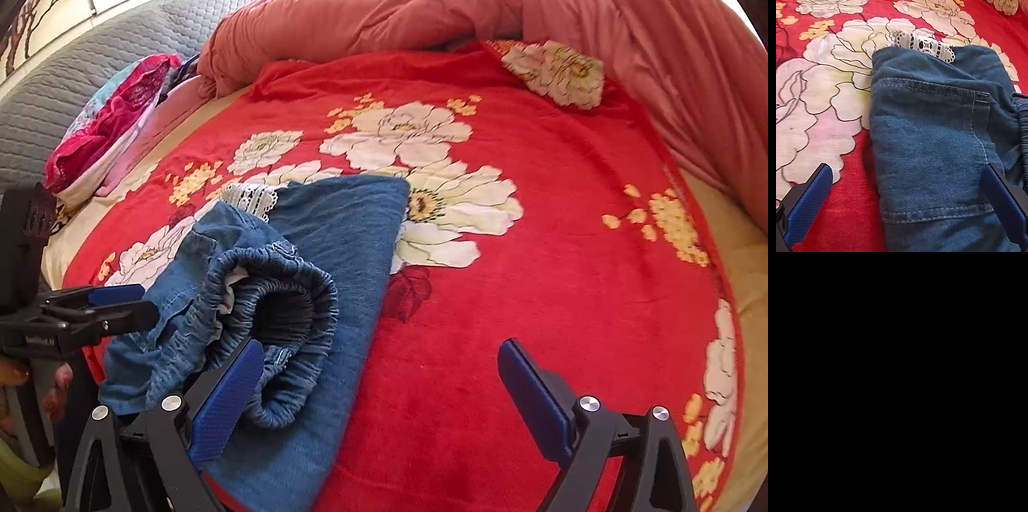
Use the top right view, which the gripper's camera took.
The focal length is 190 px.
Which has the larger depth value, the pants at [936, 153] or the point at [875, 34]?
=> point at [875, 34]
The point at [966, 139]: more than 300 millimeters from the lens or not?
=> No
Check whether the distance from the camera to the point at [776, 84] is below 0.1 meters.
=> No
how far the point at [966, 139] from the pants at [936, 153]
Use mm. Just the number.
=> 24
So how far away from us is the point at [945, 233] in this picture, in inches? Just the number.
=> 3.5
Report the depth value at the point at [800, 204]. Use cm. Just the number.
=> 7.4
